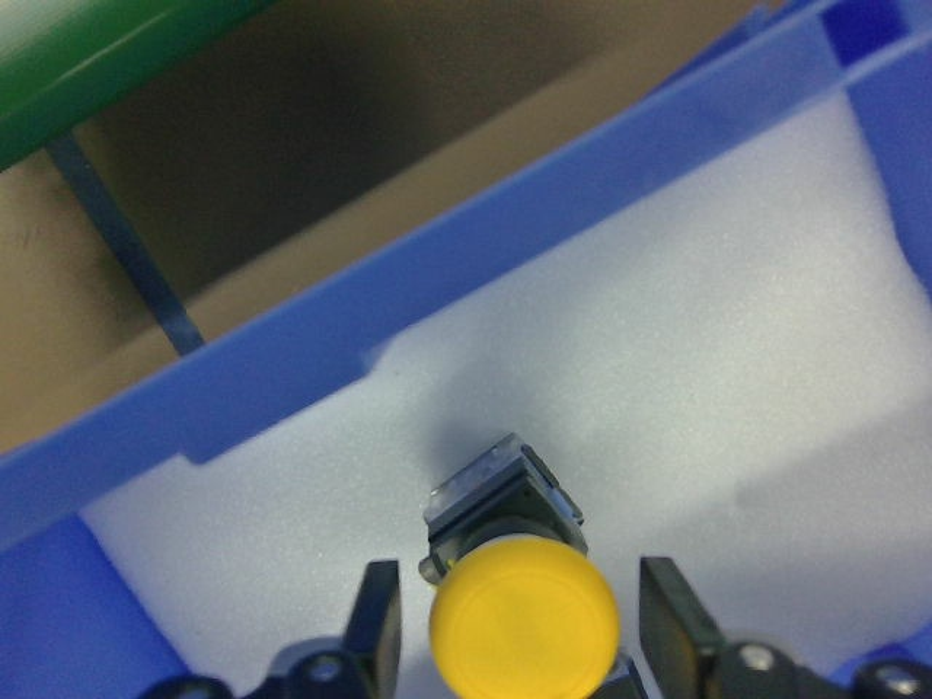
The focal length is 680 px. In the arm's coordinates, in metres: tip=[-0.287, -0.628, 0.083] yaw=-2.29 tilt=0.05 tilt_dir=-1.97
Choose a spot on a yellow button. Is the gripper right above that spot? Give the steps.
Yellow button: at (526, 625)
Where the gripper would land: (518, 593)
Gap right in the picture ≈ -0.002 m
Gap up in the picture ≈ 0.010 m, after correcting for the viewing angle (in raw pixels, the point is below the landing spot)
Picture right, in the arm's axes = (cos(yaw), sin(yaw)) = (cos(-2.29), sin(-2.29)) = (-0.659, -0.752)
Picture up, in the arm's axes = (-sin(yaw), cos(yaw)) = (0.752, -0.659)
Move = gap right · picture right + gap up · picture up = -0.002 · (-0.659, -0.752) + 0.010 · (0.752, -0.659) = (0.009, -0.005) m
Goal = tip + move = (-0.287, -0.628) + (0.009, -0.005) = (-0.278, -0.633) m
Length of the move = √(0.009² + (-0.005)²) = 0.010 m
Lined up (within 0.02 m)? 0.010 < 0.02, so yes
